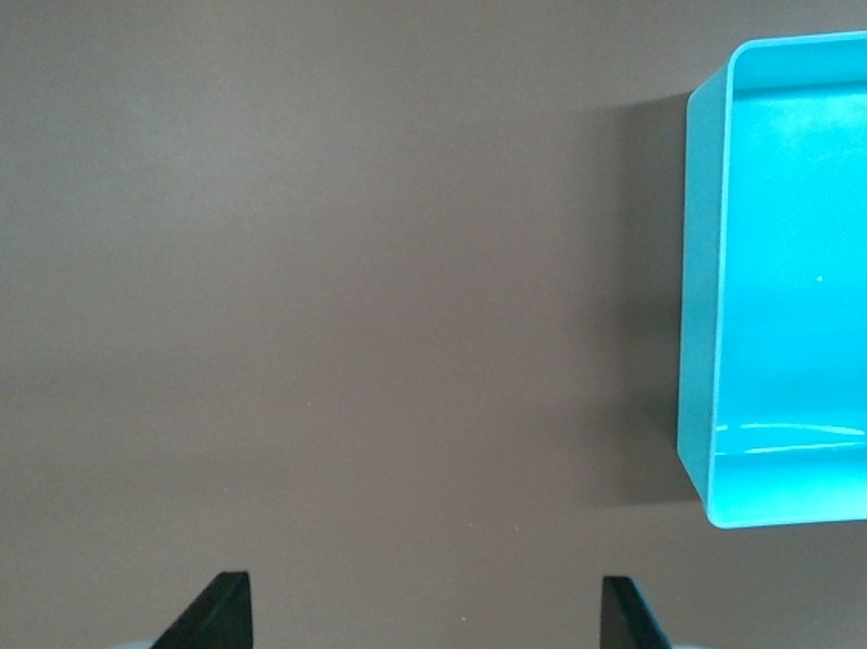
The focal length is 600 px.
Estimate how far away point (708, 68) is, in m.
0.440
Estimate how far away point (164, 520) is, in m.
0.550
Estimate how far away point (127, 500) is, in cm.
54.4
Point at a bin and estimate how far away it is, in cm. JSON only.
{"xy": [698, 309], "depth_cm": 45.0}
